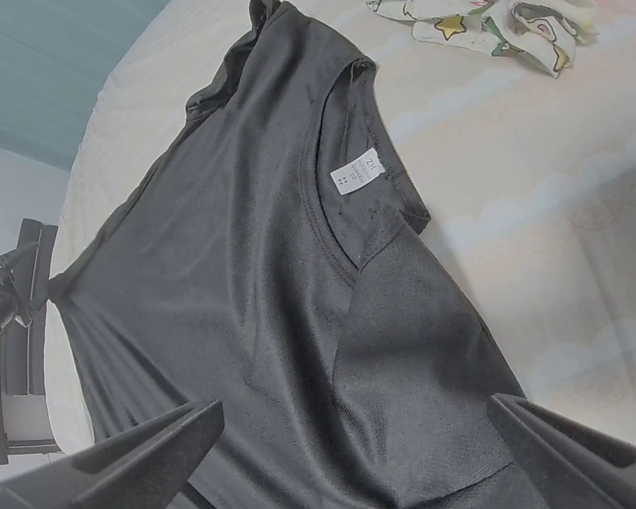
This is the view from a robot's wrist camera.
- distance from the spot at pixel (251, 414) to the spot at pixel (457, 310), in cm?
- 15.0 centimeters or so.
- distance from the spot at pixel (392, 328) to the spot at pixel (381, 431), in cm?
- 5.7 centimeters or so.
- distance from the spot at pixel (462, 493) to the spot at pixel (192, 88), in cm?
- 49.5 centimeters or so.
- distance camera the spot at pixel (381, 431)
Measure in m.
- I'd say 0.133 meters.
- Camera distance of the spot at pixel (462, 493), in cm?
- It's roughly 9.9 centimeters from the lens.
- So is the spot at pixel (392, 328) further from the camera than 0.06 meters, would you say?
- Yep.
